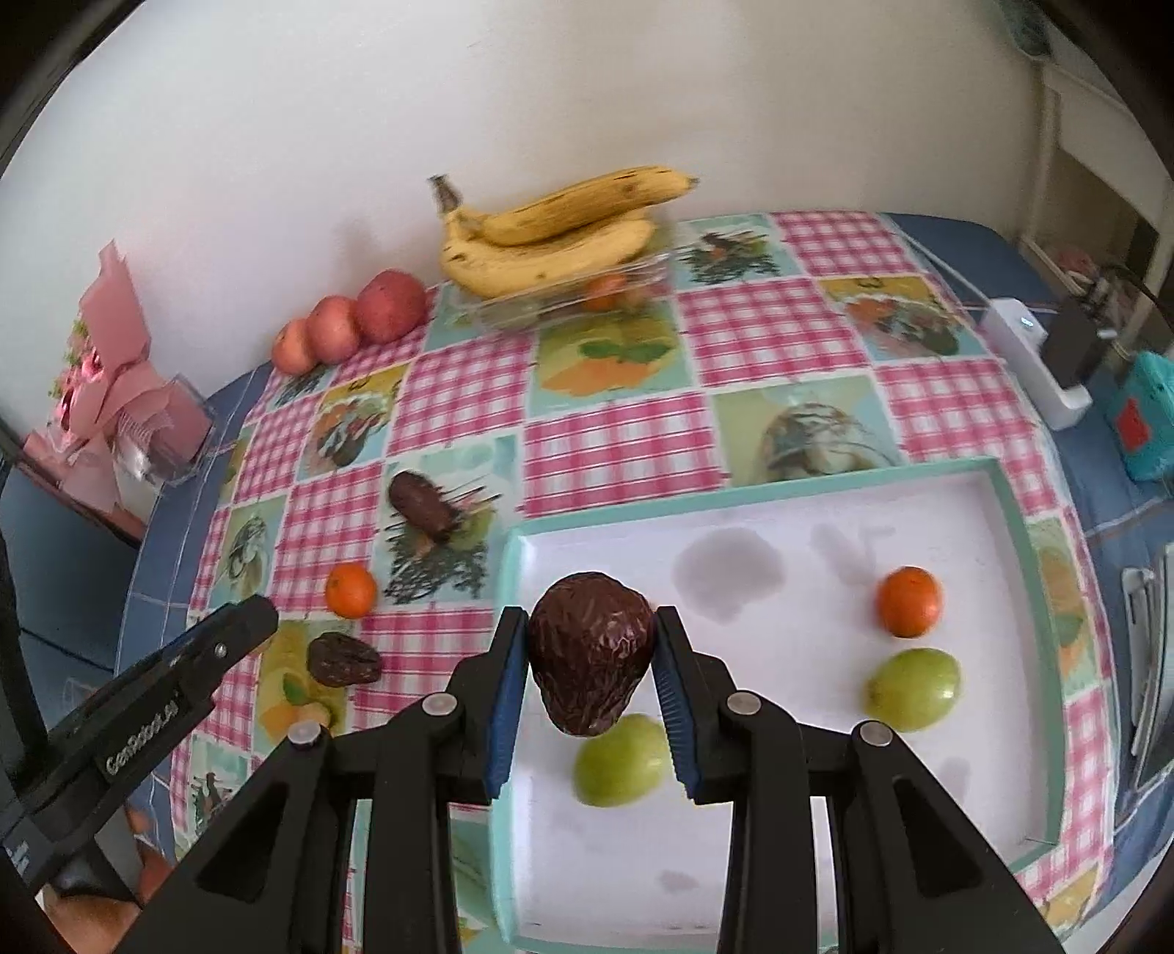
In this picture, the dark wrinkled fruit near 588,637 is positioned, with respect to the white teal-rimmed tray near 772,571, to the left.
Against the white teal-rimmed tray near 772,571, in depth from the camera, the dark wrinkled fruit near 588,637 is closer.
